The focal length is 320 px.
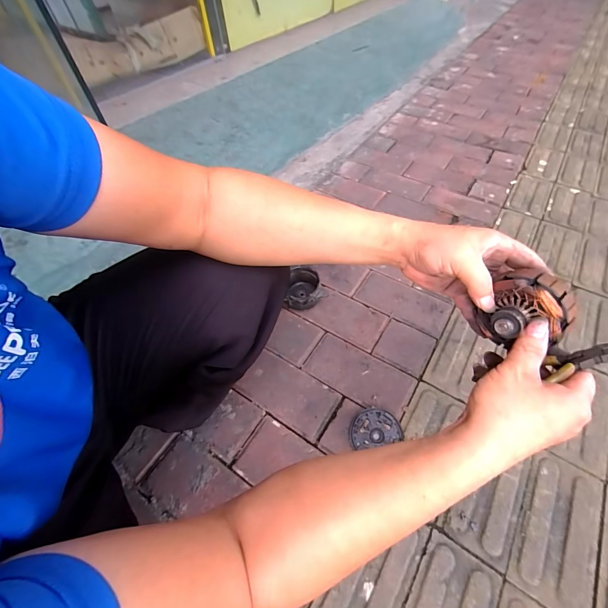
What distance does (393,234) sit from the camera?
0.32 m

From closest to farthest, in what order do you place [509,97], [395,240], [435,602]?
[395,240] → [435,602] → [509,97]

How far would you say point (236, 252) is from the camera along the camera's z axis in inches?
13.44

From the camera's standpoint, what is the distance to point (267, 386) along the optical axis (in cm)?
68.9

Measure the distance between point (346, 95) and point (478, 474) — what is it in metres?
1.64

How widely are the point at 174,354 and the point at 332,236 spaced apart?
25.4cm

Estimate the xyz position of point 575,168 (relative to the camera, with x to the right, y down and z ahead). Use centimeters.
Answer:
(103.9, -51.9, 117.7)

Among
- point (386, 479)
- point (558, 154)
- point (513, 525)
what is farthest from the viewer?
point (558, 154)

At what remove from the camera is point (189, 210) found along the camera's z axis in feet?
1.00

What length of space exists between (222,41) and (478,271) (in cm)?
176.8

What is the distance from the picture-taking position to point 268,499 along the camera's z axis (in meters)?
0.29

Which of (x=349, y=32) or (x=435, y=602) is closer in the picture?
(x=435, y=602)

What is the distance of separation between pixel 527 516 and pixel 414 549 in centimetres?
20.4

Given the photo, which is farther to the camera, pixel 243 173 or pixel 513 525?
pixel 513 525

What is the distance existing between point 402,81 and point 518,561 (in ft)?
6.54

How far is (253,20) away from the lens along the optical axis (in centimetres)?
151.2

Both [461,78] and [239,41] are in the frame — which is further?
[461,78]

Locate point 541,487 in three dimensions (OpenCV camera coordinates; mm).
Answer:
(419, 322, 554)

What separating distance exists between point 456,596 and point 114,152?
0.71m

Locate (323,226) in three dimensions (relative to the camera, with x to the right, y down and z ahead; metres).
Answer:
(0.020, -0.079, 0.324)

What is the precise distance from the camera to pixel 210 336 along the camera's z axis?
15.59 inches

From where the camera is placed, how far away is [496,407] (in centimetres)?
24.3

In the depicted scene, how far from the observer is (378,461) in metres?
0.28
